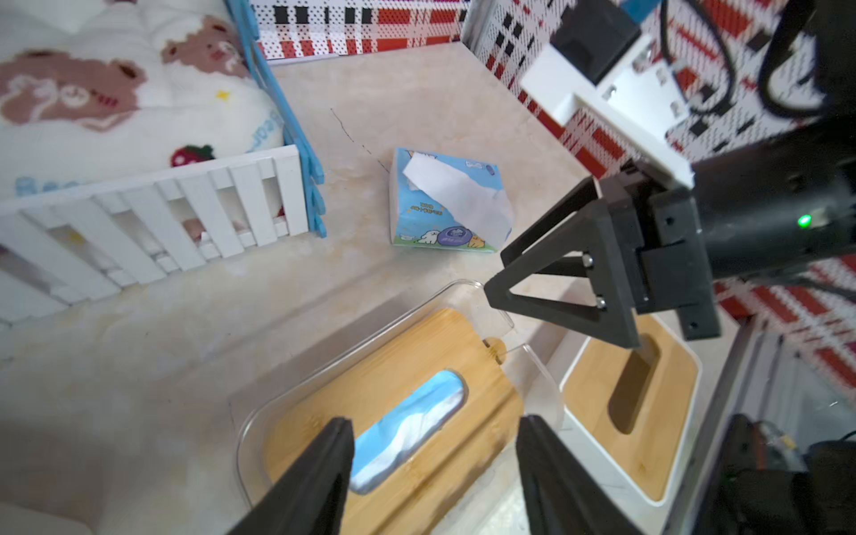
Question: Along the gripper's pointing direction, how far is the fingertip plane from the light-blue tissue pack at (423, 225) (m)? No need to be exact.
Answer: 0.24

Question: From the jaws, how far left or right is the light-blue tissue pack at (423, 225) (m)? No need to be exact.
Answer: 0.01 to the left

